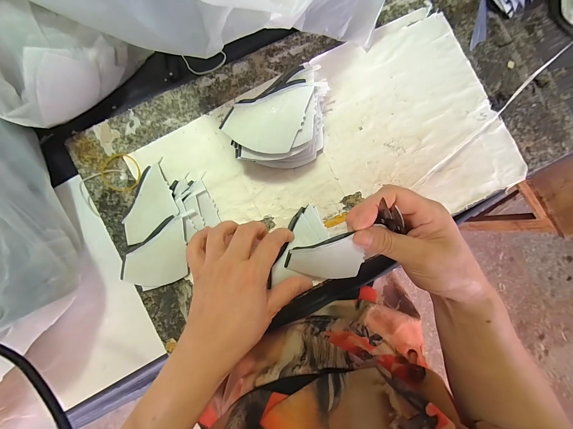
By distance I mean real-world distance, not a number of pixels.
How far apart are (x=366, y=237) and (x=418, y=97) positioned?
222 mm

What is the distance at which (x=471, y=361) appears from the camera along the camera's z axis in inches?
9.62

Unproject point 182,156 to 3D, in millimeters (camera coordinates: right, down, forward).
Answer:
(-127, -71, 302)

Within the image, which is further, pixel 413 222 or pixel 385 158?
pixel 385 158

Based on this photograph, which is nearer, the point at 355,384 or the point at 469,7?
the point at 355,384

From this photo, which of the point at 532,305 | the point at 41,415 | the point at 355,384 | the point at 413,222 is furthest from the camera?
the point at 532,305

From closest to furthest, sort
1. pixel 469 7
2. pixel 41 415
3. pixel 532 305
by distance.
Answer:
pixel 41 415, pixel 469 7, pixel 532 305

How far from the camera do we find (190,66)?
328mm

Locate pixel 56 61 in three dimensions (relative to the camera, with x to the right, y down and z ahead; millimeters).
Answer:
(-227, -151, 244)

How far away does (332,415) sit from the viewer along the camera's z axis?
24.0 cm

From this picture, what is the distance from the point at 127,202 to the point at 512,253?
1.44 metres

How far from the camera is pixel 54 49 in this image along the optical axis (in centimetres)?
24.1

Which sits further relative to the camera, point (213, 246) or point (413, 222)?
point (213, 246)

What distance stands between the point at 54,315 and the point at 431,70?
1.686ft

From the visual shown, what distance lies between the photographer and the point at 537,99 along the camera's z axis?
322 mm

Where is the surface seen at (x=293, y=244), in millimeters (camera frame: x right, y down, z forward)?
(9, 35, 294)

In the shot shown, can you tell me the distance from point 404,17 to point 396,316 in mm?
427

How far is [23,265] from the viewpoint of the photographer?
0.23 m

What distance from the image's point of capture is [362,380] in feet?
0.80

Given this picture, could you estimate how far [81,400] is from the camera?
0.984 ft

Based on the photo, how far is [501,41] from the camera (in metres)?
0.32

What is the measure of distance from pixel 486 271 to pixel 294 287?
1222 millimetres

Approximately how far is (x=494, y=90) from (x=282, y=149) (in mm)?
302
